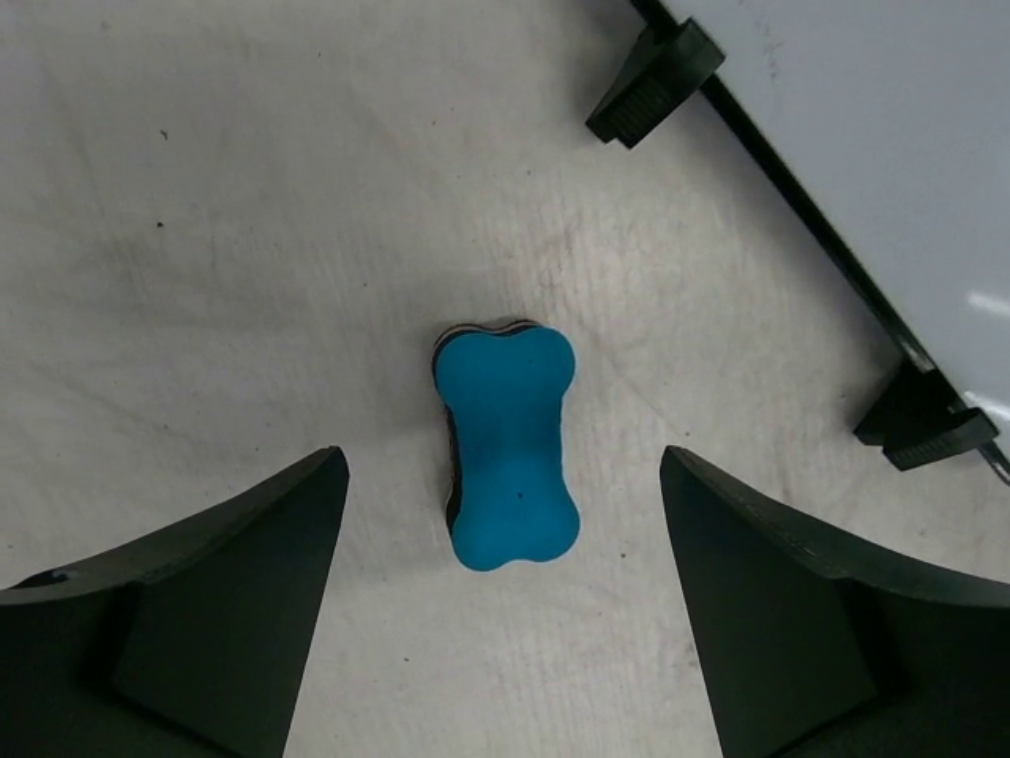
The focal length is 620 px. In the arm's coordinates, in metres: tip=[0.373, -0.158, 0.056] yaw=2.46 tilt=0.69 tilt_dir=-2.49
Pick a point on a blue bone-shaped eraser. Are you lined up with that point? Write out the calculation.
Blue bone-shaped eraser: at (502, 447)
Spot straight below the gripper: (485, 431)
Error right in the image ~ 0.005 m
Error up in the image ~ -0.005 m
Image right, in the arm's axes = (cos(yaw), sin(yaw)) = (cos(2.46), sin(2.46)) = (-0.777, 0.630)
Image up, in the arm's axes = (-sin(yaw), cos(yaw)) = (-0.630, -0.777)
Move = error right * image right + error up * image up = 0.005 * (-0.777, 0.630) + (-0.005) * (-0.630, -0.777) = (-0.001, 0.007) m
Goal = tip + move = (0.373, -0.158) + (-0.001, 0.007) = (0.372, -0.151) m
Length of the move = sqrt((-0.001)**2 + 0.007**2) = 0.007 m
Lined up (within 0.02 m)? 0.007 < 0.02, so yes
